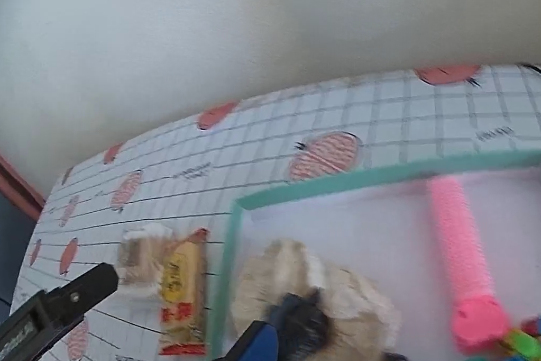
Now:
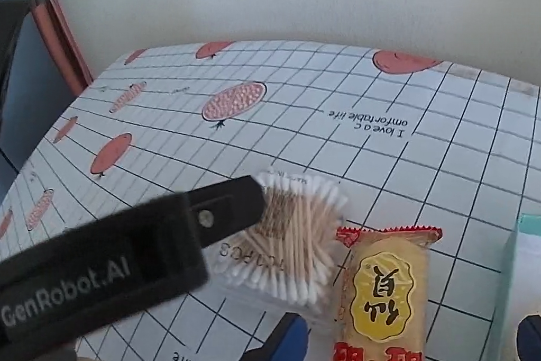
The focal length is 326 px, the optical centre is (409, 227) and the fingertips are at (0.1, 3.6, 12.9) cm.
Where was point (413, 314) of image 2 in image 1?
[187, 282]
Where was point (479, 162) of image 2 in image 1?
[247, 170]
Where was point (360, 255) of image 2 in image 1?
[168, 259]
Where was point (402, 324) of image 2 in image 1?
[182, 289]
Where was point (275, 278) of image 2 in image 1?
[139, 287]
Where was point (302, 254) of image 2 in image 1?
[149, 269]
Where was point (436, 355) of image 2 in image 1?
[207, 304]
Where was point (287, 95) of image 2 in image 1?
[152, 173]
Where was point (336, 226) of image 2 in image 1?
[166, 247]
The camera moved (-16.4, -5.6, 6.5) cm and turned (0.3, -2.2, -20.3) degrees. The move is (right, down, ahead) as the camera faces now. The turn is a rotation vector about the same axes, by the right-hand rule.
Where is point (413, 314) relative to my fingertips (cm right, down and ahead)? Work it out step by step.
In image 1: (187, 282)
Lens distortion: too large to triangulate
Depth ≈ 14.1 cm
Right of the camera = (x - centre x) * depth / focal length = (413 - 409) * 14.1 / 326 = 0.2 cm
Down from the camera = (y - centre y) * depth / focal length = (314 - 227) * 14.1 / 326 = 3.8 cm
From the fingertips = (right, down, depth) - fingertips = (0.2, 3.8, 14.1) - (0.1, 3.6, 12.9) = (0.1, 0.2, 1.2) cm
Between the fingers? maybe
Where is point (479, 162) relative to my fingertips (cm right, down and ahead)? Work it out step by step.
In image 1: (247, 170)
Lens distortion: too large to triangulate
Depth ≈ 22.0 cm
Right of the camera ≈ 4.8 cm
Down from the camera ≈ -4.6 cm
From the fingertips = (right, down, depth) - fingertips = (4.8, -4.6, 22.0) - (0.1, 3.6, 12.9) = (4.7, -8.2, 9.1) cm
Between the fingers? no
